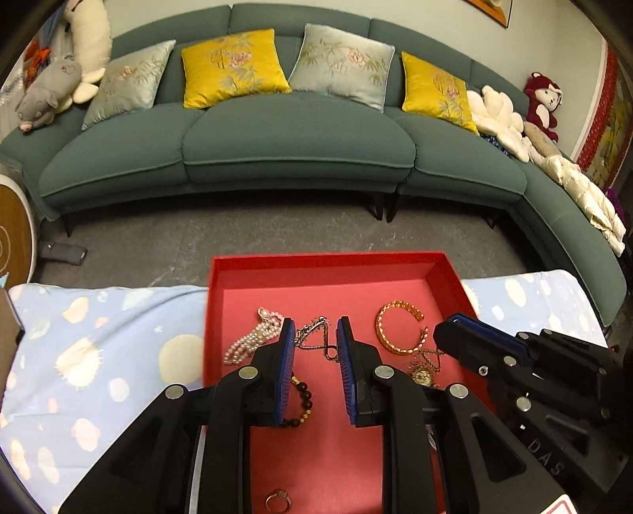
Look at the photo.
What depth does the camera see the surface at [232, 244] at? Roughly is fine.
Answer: 79 cm
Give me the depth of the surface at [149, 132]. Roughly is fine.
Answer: 53 cm
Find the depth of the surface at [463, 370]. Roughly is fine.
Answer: 21 cm
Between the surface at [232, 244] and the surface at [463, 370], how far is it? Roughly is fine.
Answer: 75 cm
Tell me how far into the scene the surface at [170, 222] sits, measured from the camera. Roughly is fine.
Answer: 82 cm
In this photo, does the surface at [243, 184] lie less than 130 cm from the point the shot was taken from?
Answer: yes
